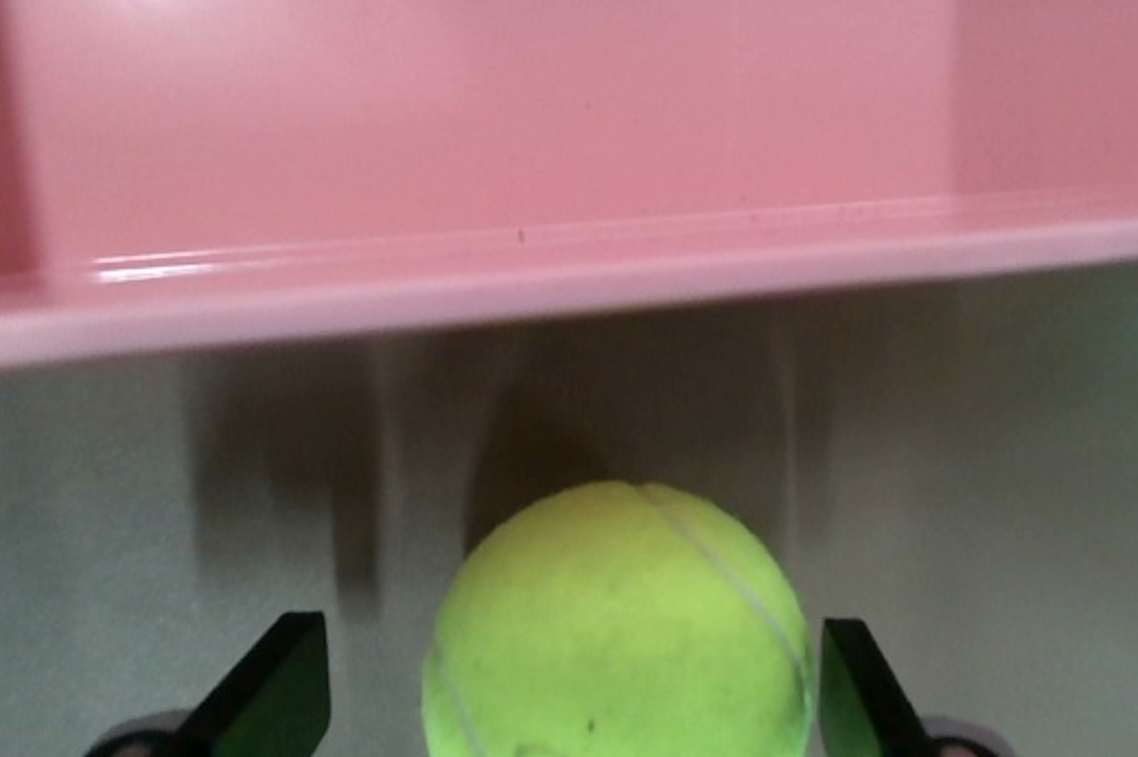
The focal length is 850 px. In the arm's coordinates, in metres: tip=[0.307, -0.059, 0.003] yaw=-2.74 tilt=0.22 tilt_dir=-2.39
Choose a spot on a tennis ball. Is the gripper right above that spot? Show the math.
Tennis ball: pixel (620, 659)
Where the gripper would land: (582, 637)
Offset right in the image ≈ 0.000 m
Offset up in the image ≈ 0.014 m, ignoring height (the point only appears below the landing spot because of the viewpoint)
Image right, in the arm's axes = (cos(yaw), sin(yaw)) = (cos(-2.74), sin(-2.74)) = (-0.920, -0.391)
Image up, in the arm's axes = (-sin(yaw), cos(yaw)) = (0.391, -0.920)
Move = offset right · image right + offset up · image up = 0.000 · (-0.920, -0.391) + 0.014 · (0.391, -0.920) = (0.005, -0.013) m
New position = tip + move = (0.307, -0.059) + (0.005, -0.013) = (0.312, -0.072) m
Distance to move = √(0.005² + (-0.013)²) = 0.014 m
Lined up (within 0.02 m)? 0.014 < 0.02, so yes
